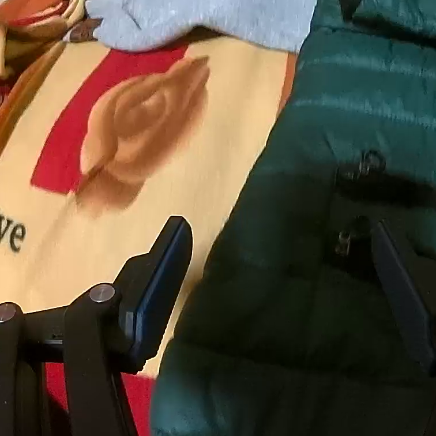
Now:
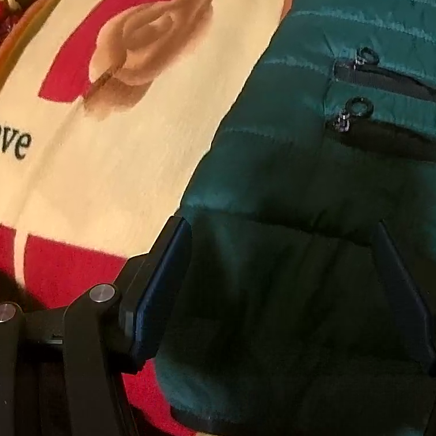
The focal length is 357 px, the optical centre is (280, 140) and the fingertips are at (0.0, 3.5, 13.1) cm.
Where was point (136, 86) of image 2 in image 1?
[128, 183]
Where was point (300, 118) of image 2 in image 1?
[298, 243]
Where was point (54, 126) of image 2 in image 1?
[47, 220]
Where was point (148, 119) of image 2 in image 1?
[142, 222]
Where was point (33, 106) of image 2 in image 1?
[26, 193]
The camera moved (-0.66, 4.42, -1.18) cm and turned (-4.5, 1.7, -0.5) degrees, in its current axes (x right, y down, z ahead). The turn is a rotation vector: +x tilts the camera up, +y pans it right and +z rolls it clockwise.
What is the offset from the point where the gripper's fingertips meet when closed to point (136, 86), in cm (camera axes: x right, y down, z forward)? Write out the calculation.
Match in image 1: (128, 183)
Lens distortion: too large to triangulate
Depth ≈ 21.2 cm
Right of the camera ≈ -9.2 cm
Down from the camera ≈ -3.5 cm
From the fingertips = (right, down, depth) − fingertips = (-9.2, -3.5, 21.2) − (0.0, 3.5, 13.1) = (-9.2, -7.0, 8.1) cm
Between the fingers? no
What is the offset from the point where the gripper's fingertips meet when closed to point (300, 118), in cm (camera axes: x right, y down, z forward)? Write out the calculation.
Match in image 1: (298, 243)
Lens distortion: small
Corrected for the turn = (298, 243) rotated by (4.5, -1.7, 0.5) degrees = (286, 213)
Disparity in y = 213 − 118 = 95 px
Pixels from centre = 213 − 140 = 73 px
Depth = (focal length × move down − pixels from centre × move ahead) / disparity = (357 × 4.42 − 73 × (-1.18)) / 95 = (1577.94 − (-86.14)) / 95 = 1664.08 / 95 = 17.5 cm
Right of the camera = (x − centre x) × depth / focal length = (300 − 280) × 17.5 / 357 = 1.0 cm
Down from the camera = (y − centre y) × depth / focal length = (118 − 140) × 17.5 / 357 = -1.1 cm
From the fingertips = (right, down, depth) − fingertips = (1.0, -1.1, 17.5) − (0.0, 3.5, 13.1) = (1.0, -4.6, 4.4) cm
Between the fingers? no
